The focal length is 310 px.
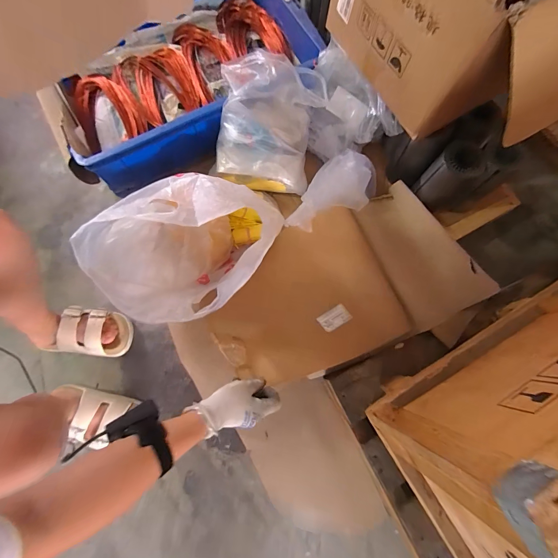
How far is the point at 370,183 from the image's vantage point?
2.569ft

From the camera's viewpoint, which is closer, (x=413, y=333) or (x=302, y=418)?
(x=413, y=333)

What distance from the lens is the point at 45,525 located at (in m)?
0.299

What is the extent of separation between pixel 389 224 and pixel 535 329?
360 mm

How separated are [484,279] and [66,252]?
1154 mm

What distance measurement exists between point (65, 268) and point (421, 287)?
3.288ft

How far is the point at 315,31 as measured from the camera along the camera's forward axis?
762mm

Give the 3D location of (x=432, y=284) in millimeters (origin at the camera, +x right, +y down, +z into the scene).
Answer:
(363, 14, 735)

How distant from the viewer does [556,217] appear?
97.3 centimetres

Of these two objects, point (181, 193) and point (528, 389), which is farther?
point (181, 193)

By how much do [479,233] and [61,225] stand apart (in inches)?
50.29

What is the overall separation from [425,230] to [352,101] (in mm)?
366

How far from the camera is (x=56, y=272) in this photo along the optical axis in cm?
93.4

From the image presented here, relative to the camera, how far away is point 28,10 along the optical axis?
0.459m

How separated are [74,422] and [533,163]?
1.463 m

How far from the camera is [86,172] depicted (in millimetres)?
729

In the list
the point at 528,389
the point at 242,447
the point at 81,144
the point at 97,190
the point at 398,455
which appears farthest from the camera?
the point at 97,190

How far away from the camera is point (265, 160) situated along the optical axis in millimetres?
737

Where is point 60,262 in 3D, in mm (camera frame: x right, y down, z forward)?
(-657, -49, 936)

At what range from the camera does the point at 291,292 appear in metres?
0.808

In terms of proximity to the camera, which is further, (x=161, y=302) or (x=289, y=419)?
(x=289, y=419)

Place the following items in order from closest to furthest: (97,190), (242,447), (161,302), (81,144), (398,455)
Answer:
(398,455) < (161,302) < (81,144) < (242,447) < (97,190)

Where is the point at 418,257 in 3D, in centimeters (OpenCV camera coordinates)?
(33.4, -5.0, 74.5)
